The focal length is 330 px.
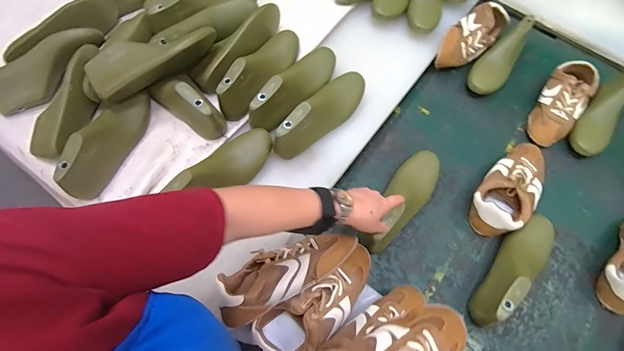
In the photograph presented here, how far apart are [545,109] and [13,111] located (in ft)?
3.72

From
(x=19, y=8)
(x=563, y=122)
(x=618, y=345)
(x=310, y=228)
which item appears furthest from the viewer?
(x=19, y=8)

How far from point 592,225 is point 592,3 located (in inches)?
23.94

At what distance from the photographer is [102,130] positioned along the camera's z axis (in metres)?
0.58

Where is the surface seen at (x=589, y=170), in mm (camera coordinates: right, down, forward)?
(624, -10, 733)

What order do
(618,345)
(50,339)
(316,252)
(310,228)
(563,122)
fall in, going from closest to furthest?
1. (50,339)
2. (310,228)
3. (316,252)
4. (618,345)
5. (563,122)

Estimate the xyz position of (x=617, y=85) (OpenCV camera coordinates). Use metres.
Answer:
(0.700, -0.205, 0.746)

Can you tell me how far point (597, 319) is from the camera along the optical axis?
2.010ft

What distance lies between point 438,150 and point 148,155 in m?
0.62

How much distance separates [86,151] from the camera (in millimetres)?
563

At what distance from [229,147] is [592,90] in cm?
81.9

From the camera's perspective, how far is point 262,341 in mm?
467

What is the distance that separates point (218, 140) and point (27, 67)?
39.5 cm

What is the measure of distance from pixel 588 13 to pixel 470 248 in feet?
2.37

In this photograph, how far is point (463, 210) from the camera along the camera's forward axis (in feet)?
2.23

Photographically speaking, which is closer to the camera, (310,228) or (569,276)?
(310,228)

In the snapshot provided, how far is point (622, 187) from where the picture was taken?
71.7 cm

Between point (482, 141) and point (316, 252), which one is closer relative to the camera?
point (316, 252)

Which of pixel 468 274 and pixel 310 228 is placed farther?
pixel 468 274

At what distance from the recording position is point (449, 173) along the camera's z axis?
722 mm

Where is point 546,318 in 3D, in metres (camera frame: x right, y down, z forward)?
(0.439, 0.269, 0.610)

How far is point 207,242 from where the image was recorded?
0.33 m

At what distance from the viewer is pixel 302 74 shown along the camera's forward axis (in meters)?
0.68
